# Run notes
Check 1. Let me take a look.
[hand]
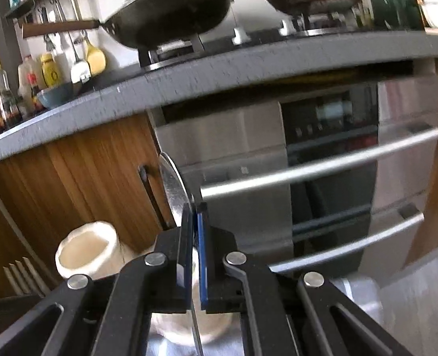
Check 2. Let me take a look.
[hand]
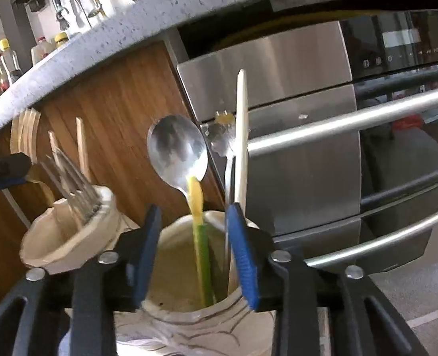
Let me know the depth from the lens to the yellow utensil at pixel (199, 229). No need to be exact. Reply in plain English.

Looking through the camera, the yellow utensil at pixel (199, 229) is about 15 centimetres away.

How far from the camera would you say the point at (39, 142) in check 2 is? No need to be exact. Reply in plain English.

The camera sees the point at (39, 142) in check 2 at a depth of 32 centimetres.

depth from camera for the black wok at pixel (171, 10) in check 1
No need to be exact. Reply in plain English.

The distance between the lens and the black wok at pixel (171, 10) in check 1 is 42 centimetres.

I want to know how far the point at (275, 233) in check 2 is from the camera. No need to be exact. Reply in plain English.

The range from the camera to the point at (275, 233) in check 2 is 38 centimetres.

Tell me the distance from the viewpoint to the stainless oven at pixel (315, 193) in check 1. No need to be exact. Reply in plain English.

As far as I can tell, the stainless oven at pixel (315, 193) in check 1 is 44 centimetres from the camera.

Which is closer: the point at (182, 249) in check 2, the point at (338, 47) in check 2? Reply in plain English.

Between the point at (182, 249) in check 2 and the point at (338, 47) in check 2, the one closer to the camera is the point at (182, 249) in check 2.

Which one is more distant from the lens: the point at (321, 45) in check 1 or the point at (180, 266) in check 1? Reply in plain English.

For the point at (321, 45) in check 1 versus the point at (180, 266) in check 1, the deeper object is the point at (321, 45) in check 1.

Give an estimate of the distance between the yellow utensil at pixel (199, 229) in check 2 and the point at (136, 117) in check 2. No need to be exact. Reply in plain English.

Going straight from the yellow utensil at pixel (199, 229) in check 2 to the point at (136, 117) in check 2 covers 20 centimetres.

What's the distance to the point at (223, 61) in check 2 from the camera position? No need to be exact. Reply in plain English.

The estimated depth of the point at (223, 61) in check 2 from the camera is 25 centimetres.

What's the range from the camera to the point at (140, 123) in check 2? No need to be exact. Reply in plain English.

The scene depth at the point at (140, 123) in check 2 is 30 centimetres.

